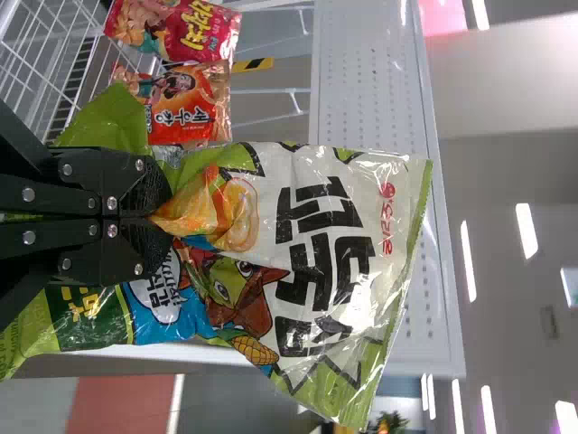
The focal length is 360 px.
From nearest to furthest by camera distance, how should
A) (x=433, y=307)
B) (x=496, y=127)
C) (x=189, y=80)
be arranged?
1. (x=433, y=307)
2. (x=189, y=80)
3. (x=496, y=127)

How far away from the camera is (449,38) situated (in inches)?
71.98

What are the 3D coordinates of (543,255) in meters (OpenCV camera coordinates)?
(1.542, 0.250, 2.173)

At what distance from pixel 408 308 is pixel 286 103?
5.514 feet

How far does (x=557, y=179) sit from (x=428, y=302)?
1.915 m

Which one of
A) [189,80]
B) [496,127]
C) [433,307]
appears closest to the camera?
[433,307]

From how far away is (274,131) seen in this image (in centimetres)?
187.9

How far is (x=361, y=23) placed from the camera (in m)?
0.647

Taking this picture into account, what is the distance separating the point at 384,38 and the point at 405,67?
0.255 ft

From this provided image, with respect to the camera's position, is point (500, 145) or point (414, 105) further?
point (500, 145)

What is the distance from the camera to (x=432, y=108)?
0.552m

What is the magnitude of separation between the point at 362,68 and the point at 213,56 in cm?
27.5

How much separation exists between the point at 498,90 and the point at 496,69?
13.0 cm

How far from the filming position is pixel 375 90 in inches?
22.96

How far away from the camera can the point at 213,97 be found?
24.20 inches

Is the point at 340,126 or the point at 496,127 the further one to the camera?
the point at 496,127

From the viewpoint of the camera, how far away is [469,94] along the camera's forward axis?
1.684 meters

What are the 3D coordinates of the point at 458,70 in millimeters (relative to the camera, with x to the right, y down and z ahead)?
(818, -719, 1748)

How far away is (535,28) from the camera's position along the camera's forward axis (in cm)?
172.0

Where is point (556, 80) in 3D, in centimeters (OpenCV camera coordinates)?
(119.5, -60.9, 159.8)

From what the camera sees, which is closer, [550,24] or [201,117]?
[201,117]

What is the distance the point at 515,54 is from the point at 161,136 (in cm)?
181.5

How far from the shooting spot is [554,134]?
5.050ft
